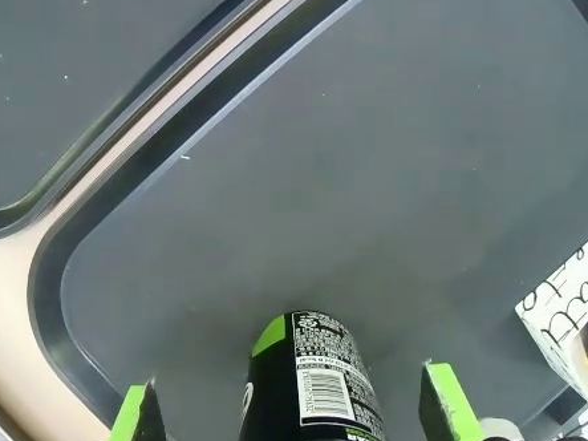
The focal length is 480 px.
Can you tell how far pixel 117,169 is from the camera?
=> Pixel 117,169 lies at roughly 21.4 cm from the camera.
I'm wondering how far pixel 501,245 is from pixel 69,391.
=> The estimated distance from pixel 501,245 to pixel 69,391 is 24.0 cm.
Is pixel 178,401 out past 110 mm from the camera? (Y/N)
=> Y
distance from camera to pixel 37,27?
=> Pixel 37,27 is at a depth of 20.3 cm.
